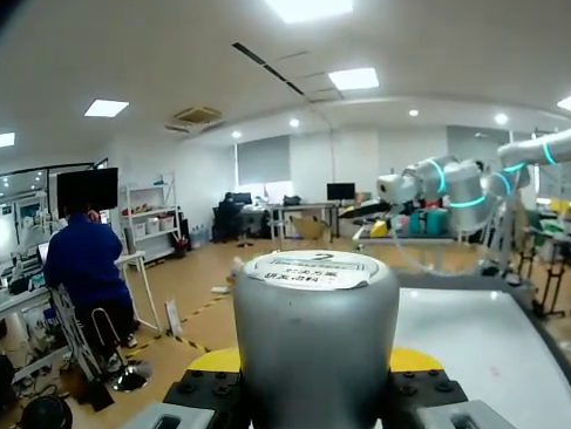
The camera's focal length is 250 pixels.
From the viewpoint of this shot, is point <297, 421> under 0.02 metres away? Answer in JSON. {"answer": false}
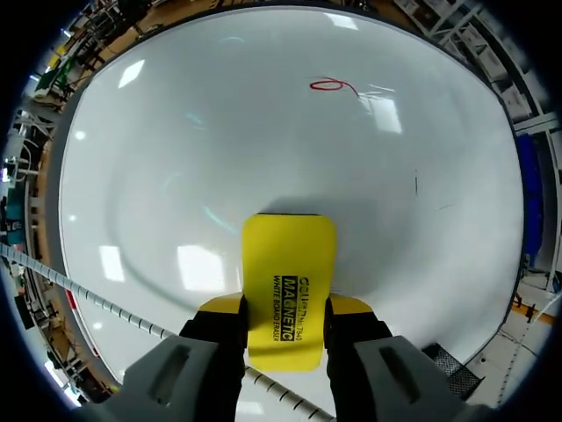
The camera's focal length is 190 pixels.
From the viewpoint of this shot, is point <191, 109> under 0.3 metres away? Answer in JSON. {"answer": true}
